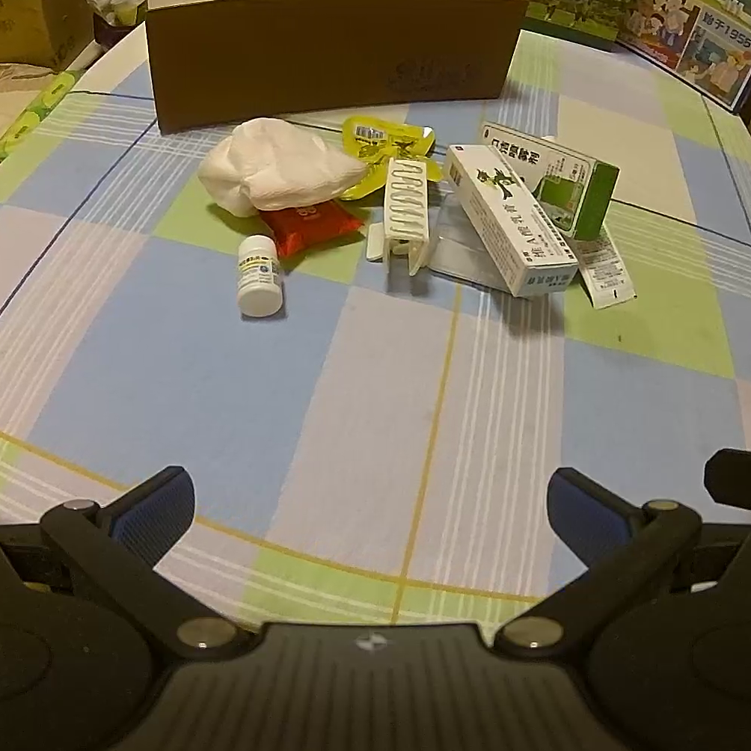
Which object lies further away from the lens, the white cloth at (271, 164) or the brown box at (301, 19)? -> the brown box
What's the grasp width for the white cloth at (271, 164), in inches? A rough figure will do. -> 4 in
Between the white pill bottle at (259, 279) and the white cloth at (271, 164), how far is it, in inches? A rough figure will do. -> 3 in
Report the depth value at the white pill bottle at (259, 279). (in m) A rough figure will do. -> 0.32 m
